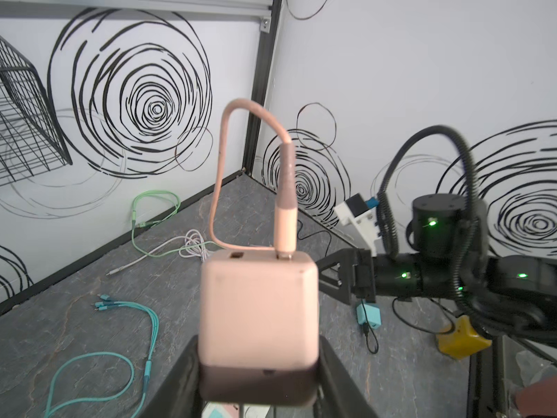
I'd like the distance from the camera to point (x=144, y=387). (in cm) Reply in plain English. The distance from the camera to point (x=144, y=387) is 33.7 centimeters.
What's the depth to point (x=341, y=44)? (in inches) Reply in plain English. The distance from the camera to point (x=341, y=44) is 21.0 inches.
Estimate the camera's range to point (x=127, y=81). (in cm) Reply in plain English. Point (x=127, y=81) is at a depth of 40.0 centimeters.
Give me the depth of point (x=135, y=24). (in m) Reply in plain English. In this image, the depth of point (x=135, y=24) is roughly 0.367 meters.
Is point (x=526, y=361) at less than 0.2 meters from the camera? No
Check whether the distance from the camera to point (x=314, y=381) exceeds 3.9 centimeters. Yes
